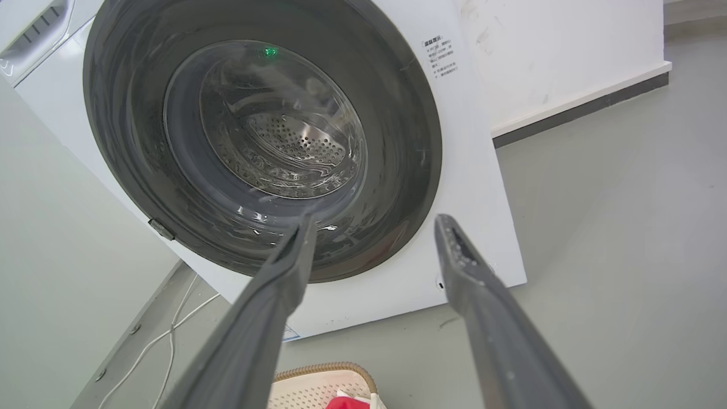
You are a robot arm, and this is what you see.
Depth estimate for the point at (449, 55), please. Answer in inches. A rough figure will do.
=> 14 in
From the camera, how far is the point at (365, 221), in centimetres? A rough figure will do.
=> 48 cm
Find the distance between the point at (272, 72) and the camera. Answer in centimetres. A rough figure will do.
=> 41 cm
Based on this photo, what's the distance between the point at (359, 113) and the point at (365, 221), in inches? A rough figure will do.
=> 7 in
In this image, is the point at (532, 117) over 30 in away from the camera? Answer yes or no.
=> yes
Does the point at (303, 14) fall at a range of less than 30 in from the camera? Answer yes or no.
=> yes
